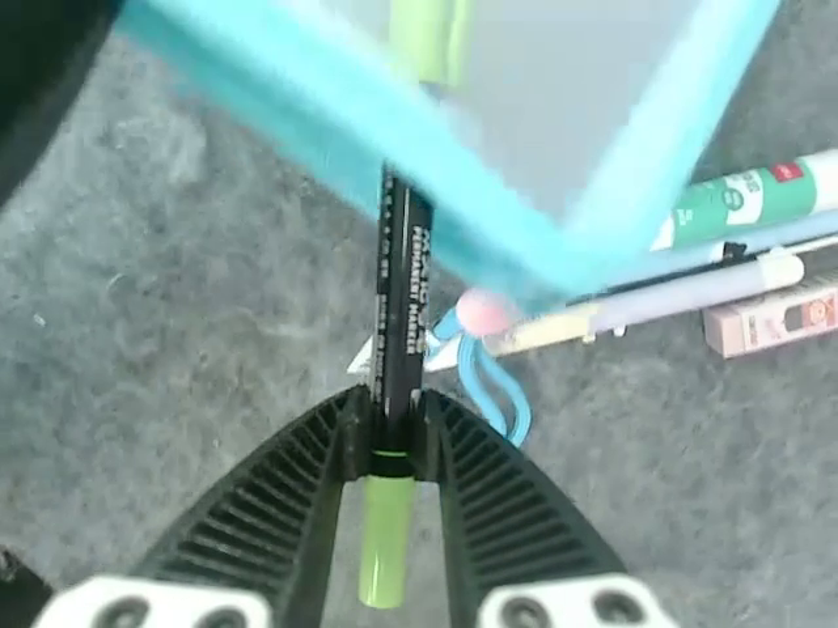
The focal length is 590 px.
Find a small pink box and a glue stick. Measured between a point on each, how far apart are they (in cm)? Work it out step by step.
Small pink box: pixel (779, 315), depth ~ 21.8 cm
Glue stick: pixel (746, 196), depth ~ 20.5 cm
Offset across the image ~ 4.5 cm
Depth offset = 21.8 - 20.5 = 1.3 cm
Total distance = sqrt(offset across the image**2 + depth offset**2) = sqrt(4.5**2 + 1.3**2) = 4.7 cm
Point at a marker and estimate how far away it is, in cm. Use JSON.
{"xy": [396, 289], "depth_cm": 13.0}
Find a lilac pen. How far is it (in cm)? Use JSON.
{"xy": [707, 287], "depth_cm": 22.0}
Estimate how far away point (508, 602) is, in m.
0.08
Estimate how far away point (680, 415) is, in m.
0.24
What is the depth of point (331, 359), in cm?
22.9
